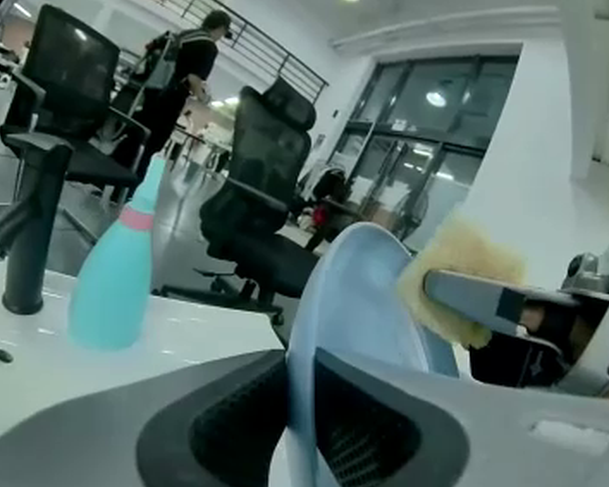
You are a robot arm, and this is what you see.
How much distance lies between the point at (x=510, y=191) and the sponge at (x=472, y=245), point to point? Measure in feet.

12 feet

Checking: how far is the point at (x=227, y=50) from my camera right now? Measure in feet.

14 feet

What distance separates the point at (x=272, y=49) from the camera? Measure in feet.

15 feet

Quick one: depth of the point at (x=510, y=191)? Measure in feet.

9 feet

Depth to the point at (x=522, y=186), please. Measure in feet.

9 feet

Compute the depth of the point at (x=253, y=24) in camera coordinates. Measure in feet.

14 feet

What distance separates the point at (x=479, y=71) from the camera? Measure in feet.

11 feet

